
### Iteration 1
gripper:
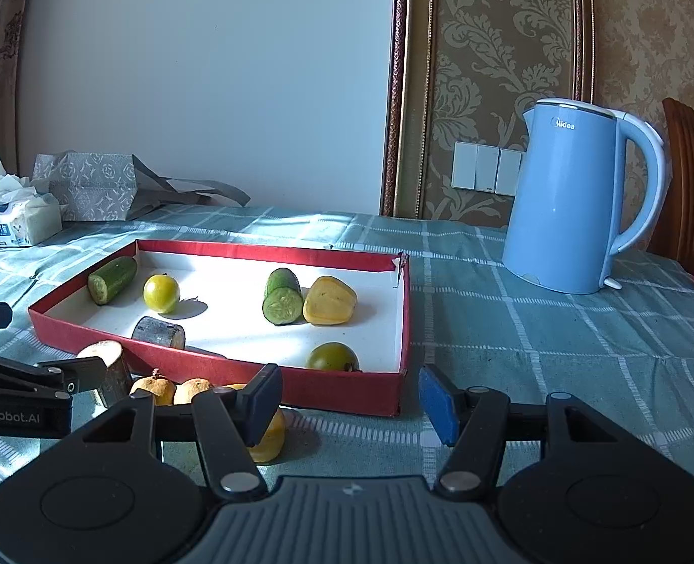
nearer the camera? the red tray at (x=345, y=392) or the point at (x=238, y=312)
red tray at (x=345, y=392)


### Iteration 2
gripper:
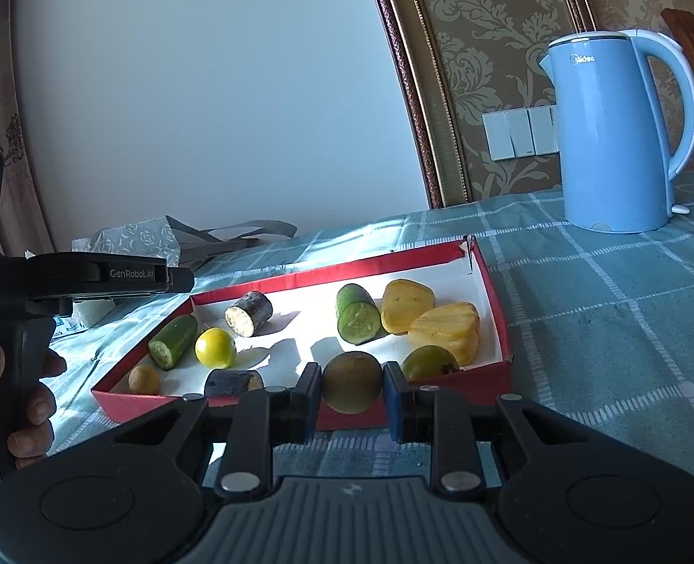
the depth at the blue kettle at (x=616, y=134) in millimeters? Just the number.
309

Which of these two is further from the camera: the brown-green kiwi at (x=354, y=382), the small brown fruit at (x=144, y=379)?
small brown fruit

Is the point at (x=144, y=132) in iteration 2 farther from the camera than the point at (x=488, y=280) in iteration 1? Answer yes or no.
Yes

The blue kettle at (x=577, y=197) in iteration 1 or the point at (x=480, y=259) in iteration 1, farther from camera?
point at (x=480, y=259) in iteration 1

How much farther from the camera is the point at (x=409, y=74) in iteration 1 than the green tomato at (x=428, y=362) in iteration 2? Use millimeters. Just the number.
417

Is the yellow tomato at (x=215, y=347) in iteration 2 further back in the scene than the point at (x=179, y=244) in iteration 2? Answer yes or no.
No

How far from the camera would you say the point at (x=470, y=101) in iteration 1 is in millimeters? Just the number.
620

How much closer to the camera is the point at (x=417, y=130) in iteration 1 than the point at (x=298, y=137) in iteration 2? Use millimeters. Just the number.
98

